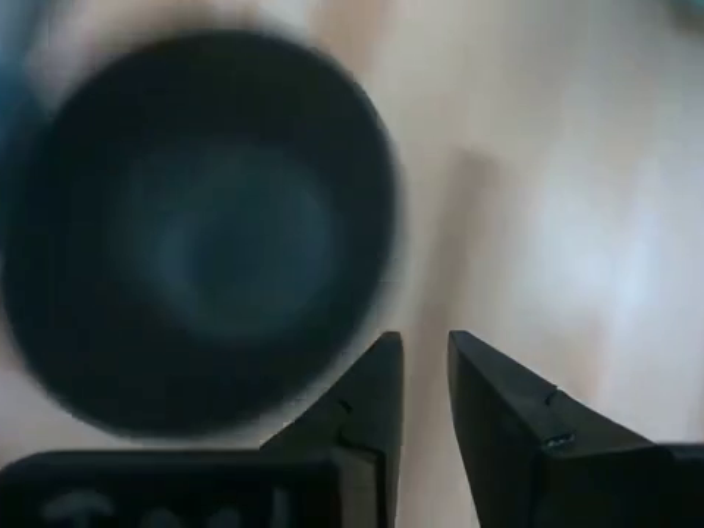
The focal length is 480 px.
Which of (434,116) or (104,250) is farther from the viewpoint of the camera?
(434,116)

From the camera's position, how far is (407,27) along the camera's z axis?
0.799 feet

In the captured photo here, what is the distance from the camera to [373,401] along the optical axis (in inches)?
2.77

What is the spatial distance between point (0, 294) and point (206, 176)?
97 mm

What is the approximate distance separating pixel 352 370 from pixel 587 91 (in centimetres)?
20.9

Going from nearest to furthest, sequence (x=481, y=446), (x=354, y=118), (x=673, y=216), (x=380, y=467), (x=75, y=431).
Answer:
(x=380, y=467) → (x=481, y=446) → (x=354, y=118) → (x=673, y=216) → (x=75, y=431)

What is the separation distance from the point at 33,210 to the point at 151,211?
0.171 feet

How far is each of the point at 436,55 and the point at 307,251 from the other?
11.9 centimetres

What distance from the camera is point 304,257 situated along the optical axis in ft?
0.745

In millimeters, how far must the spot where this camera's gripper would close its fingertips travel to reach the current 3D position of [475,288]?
119

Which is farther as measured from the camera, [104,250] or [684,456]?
[104,250]

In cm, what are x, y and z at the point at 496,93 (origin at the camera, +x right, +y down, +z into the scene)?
(7.2, -8.5, 23.2)

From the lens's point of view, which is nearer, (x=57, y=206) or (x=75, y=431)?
(x=57, y=206)

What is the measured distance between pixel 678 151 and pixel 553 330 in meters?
0.104

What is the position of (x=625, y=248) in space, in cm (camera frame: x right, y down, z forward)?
(12.6, -0.7, 21.2)

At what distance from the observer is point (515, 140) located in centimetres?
22.7

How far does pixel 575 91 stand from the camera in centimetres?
22.6

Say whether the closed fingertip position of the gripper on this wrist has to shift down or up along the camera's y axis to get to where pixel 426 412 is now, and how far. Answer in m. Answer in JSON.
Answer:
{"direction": "down", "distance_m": 0.049}

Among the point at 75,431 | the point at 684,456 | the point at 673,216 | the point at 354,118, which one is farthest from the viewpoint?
the point at 75,431

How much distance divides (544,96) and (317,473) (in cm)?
23.7

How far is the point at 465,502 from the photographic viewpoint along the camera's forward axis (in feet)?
0.682

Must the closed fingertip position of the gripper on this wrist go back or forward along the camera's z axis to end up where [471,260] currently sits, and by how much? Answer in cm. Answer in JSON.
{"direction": "forward", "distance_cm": 11.4}

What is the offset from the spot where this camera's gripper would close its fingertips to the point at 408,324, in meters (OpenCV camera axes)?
(0.010, 0.010, 0.114)

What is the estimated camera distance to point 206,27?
0.180 meters

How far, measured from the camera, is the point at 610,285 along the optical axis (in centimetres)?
21.1

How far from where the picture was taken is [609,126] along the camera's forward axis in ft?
0.725

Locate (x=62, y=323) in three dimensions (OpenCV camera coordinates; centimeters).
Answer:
(-11.2, 2.3, 19.0)
